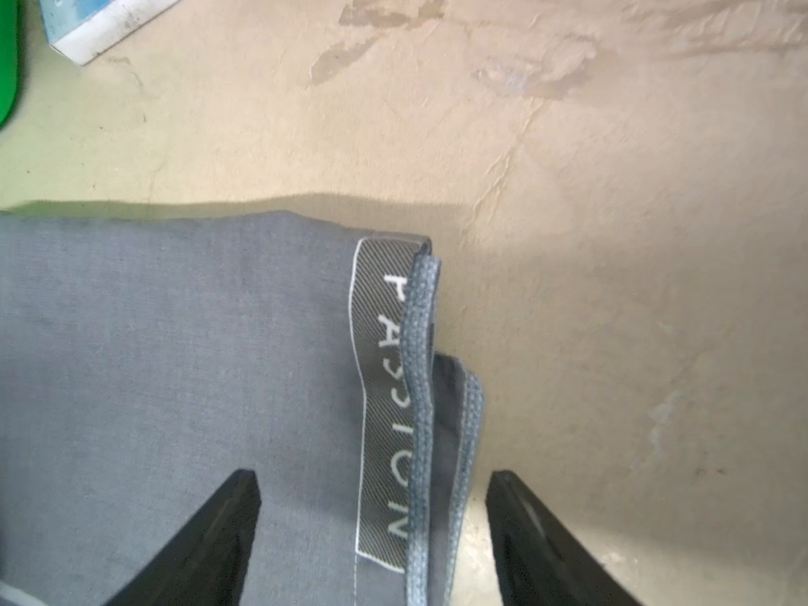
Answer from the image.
Do I correct left or right to get aligned with the grey pillowcase?
Options: right | left
left
From the fingertips, how far forward (along the gripper axis) is the grey pillowcase?
Options: 0.132 m | 0.062 m
0.062 m
